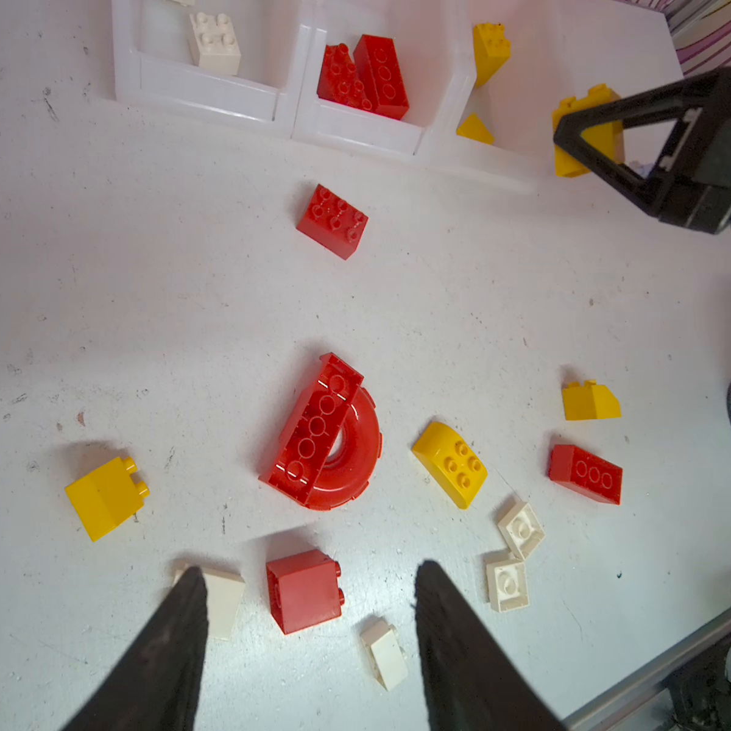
[request] What move in the plane perpendicular to the gripper's axis makes the tool tip face the small white block @ column 378, row 638 head-on in cm?
[reply] 5.0 right and 20.0 down
[request] How far must I translate sideways so my jaws align with the yellow brick @ column 443, row 452 in cm?
[reply] 10.7 right
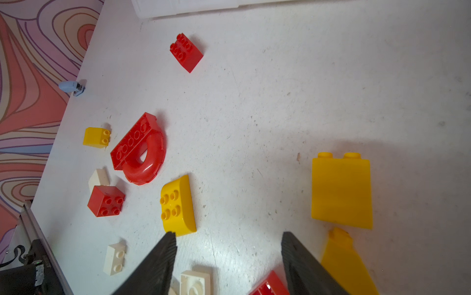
[request] How far must I translate sideways so my jaws align with the yellow brick @ column 177, row 215 in cm?
[reply] 5.7 left
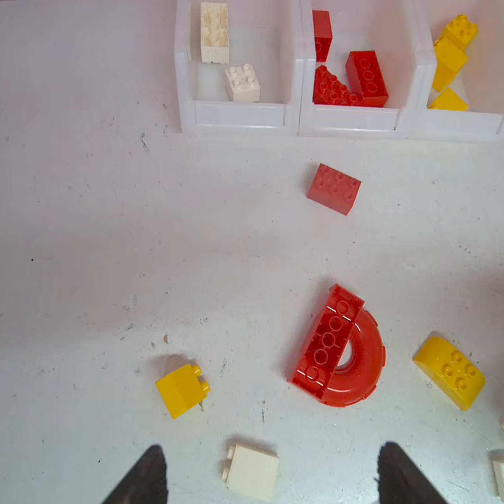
[request] How far must I translate sideways so my jaws align with the yellow brick @ column 447, row 102 in cm?
[reply] 20.2 right
